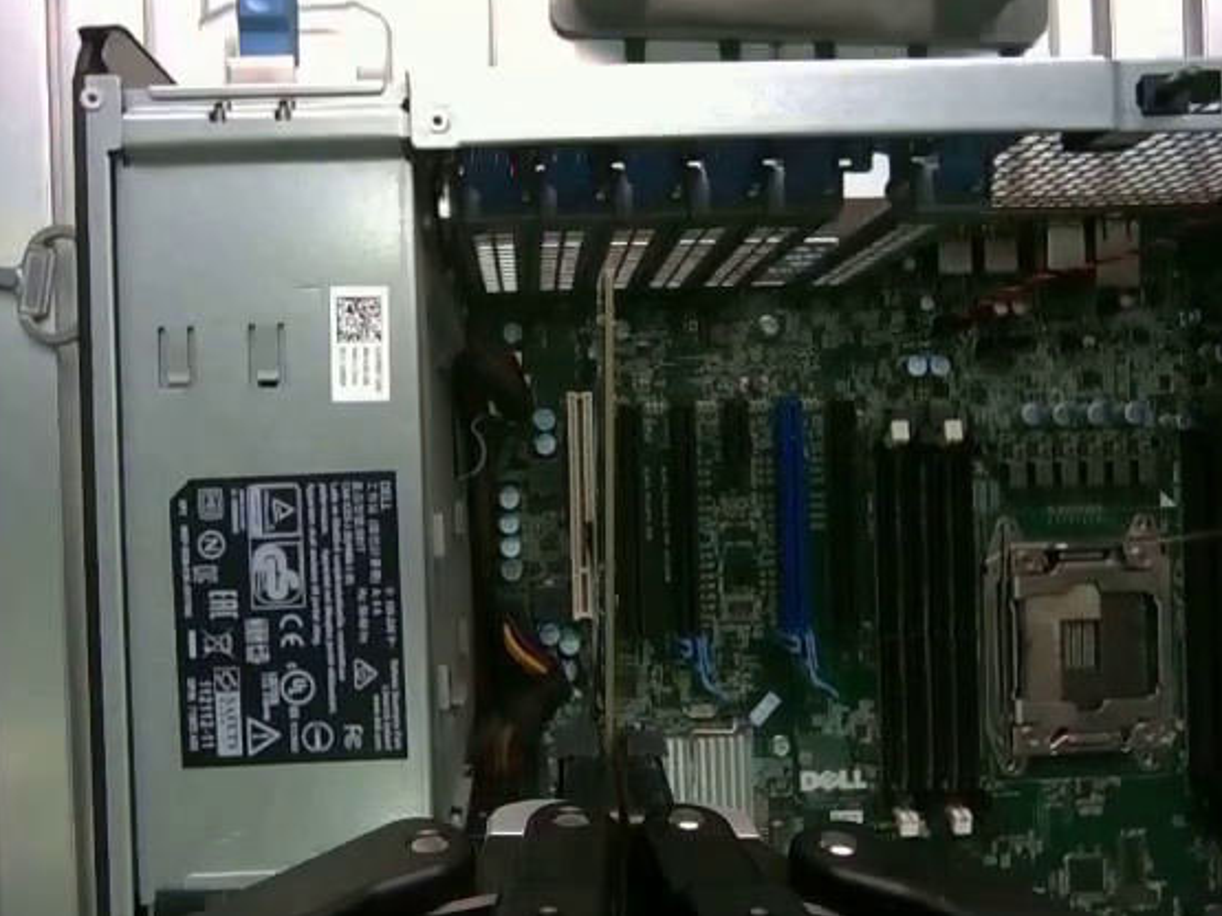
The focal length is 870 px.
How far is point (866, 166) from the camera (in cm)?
23.5
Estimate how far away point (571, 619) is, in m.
0.339
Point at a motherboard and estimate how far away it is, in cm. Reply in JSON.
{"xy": [936, 503], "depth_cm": 34.4}
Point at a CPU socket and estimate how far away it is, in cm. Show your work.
Position in the image: (1077, 613)
Edges: (1075, 542), (1081, 753)
Apparent size = sqrt((1081 - 1075)**2 + (753 - 542)**2) = 211 px
Real size ~ 8.4 cm
Distance from the camera = focal length * real size / apparent size = 870 * 8.4 / 211 = 34.6 cm
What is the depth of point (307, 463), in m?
0.195
